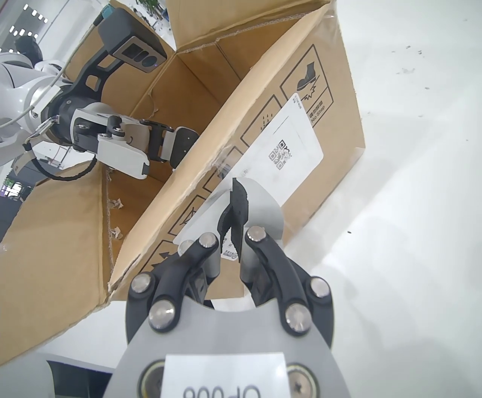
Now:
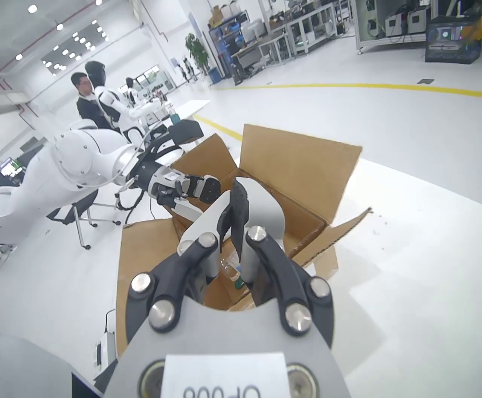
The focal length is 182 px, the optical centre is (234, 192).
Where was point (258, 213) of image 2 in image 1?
moved
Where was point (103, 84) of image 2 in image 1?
[40, 59]
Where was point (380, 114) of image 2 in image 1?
out of view
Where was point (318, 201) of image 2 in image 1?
out of view
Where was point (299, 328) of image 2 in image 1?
on the gripper
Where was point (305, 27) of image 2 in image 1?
out of view
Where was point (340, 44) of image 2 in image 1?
out of view
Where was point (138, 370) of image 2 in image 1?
on the gripper
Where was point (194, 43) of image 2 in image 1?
out of view
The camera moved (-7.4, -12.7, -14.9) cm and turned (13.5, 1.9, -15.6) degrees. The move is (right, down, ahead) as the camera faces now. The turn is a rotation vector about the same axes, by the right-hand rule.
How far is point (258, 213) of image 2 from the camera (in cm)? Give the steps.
In image 1: it moved, so can't triangulate
Estimated depth ~ 9.6 cm
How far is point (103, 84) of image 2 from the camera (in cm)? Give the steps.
In image 1: (40, 59)
Lens distortion: too large to triangulate
Estimated depth ~ 183.3 cm
